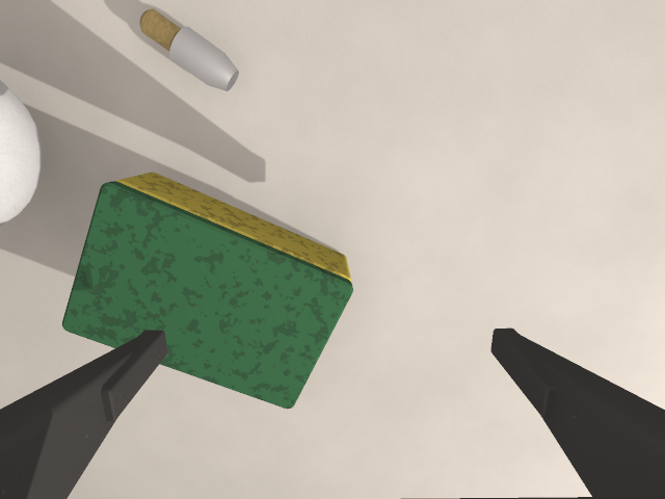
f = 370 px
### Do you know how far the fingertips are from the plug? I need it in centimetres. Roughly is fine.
11 cm

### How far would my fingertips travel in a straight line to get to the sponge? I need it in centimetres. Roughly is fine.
5 cm

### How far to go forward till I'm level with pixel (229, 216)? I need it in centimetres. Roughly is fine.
4 cm

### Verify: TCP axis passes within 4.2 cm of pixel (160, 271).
Nope

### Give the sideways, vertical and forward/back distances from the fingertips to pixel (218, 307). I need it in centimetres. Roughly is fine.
Left 4 cm, up 0 cm and forward 2 cm

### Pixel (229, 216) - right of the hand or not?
Nope

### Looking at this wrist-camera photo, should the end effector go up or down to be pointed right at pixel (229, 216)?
Up

